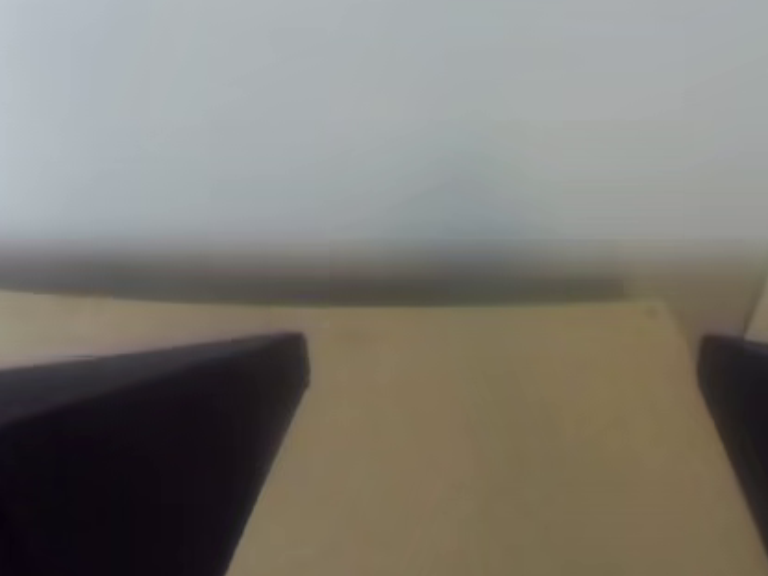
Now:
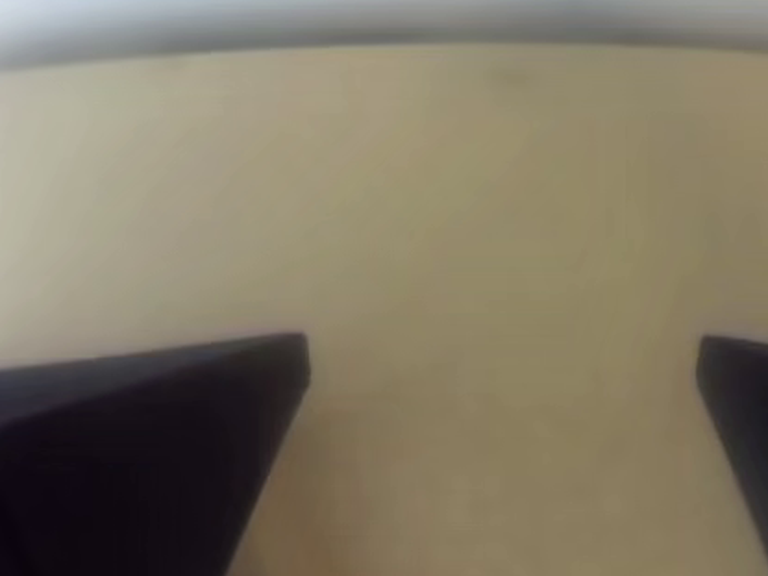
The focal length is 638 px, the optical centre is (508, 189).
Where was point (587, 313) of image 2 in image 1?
[400, 538]
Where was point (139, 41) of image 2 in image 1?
[38, 266]
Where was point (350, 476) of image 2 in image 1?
out of view
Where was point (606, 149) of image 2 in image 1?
[421, 403]
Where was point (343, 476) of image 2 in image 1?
out of view
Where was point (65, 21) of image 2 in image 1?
out of view
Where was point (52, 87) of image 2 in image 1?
out of view
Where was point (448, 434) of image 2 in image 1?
out of view
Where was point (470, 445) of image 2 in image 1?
out of view
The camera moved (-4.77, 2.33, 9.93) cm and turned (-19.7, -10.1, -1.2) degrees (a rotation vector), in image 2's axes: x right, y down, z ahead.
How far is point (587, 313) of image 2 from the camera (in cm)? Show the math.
Match in image 1: (400, 538)
Lens distortion: too large to triangulate
Depth by eye ≈ 35.8 cm
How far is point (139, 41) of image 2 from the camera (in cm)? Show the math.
Match in image 1: (38, 266)
Lens distortion: too large to triangulate
Depth by eye ≈ 72.2 cm
